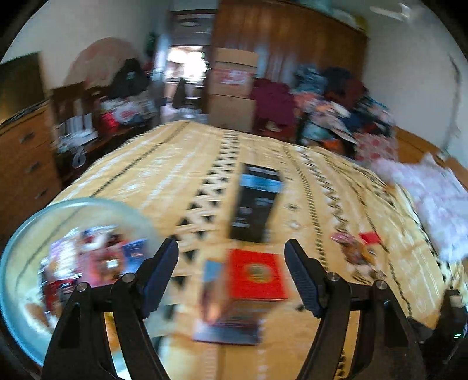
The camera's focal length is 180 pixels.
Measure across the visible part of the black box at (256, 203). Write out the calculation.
Real span ≈ 8.4 cm
Endpoints: (237, 200), (271, 207)
Span in the image = √((271 − 237)² + (207 − 200)²) = 35 px
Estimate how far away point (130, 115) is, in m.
1.45
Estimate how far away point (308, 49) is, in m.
1.41
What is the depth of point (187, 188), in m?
0.59
